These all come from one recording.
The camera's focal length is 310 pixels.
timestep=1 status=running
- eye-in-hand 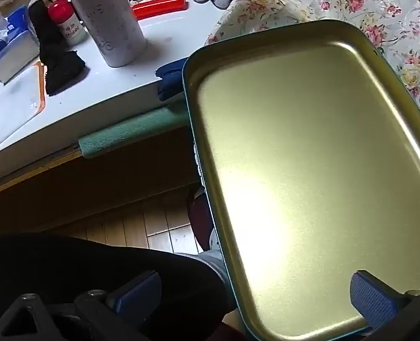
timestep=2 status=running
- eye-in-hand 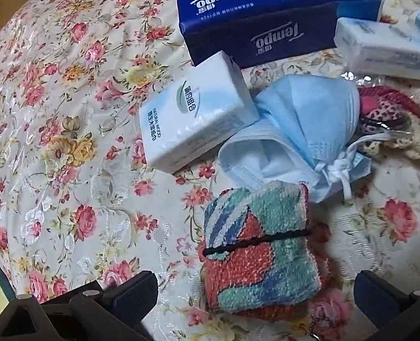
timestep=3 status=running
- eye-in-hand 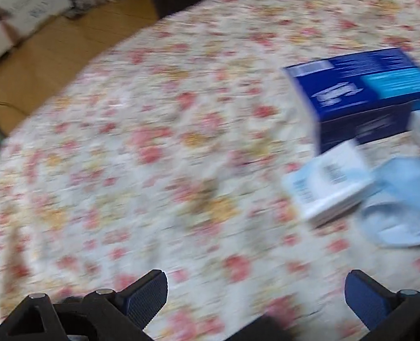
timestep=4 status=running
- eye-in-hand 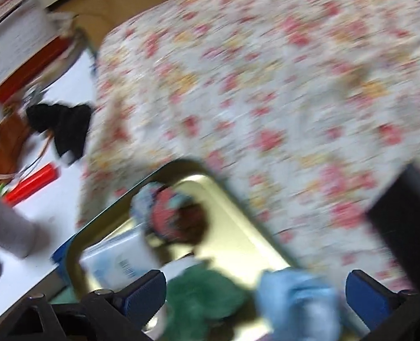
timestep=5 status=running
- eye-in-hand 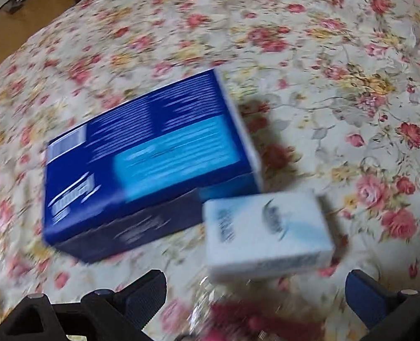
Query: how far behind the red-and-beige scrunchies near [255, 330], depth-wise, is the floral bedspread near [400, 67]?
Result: 10.2 centimetres.
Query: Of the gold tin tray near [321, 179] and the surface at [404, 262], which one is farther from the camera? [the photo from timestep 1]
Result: The gold tin tray near [321, 179].
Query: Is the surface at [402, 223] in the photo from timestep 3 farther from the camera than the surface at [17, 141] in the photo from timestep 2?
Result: No.
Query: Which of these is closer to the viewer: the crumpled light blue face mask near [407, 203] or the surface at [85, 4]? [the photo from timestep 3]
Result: The crumpled light blue face mask near [407, 203].
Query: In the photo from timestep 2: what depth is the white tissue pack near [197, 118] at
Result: 17.6 centimetres.
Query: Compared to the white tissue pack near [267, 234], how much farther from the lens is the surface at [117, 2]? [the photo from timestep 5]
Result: 25.9 centimetres.
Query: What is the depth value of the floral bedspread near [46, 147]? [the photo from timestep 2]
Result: 24.4 centimetres.
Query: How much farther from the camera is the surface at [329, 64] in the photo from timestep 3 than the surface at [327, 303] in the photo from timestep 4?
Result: 10.2 centimetres.
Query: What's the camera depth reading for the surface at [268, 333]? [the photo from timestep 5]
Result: 15.2 centimetres.
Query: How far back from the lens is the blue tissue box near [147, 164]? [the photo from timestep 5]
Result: 19.2 centimetres.
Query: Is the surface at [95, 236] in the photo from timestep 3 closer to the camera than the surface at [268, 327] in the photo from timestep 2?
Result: No.
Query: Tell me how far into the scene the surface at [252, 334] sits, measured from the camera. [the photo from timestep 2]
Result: 15.6 centimetres.
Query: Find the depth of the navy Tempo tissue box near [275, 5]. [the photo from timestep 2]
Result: 19.3 centimetres.
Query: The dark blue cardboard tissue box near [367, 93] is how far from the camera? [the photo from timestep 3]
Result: 26.7 centimetres.
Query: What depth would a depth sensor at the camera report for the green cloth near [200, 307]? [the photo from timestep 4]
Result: 22.8 centimetres.
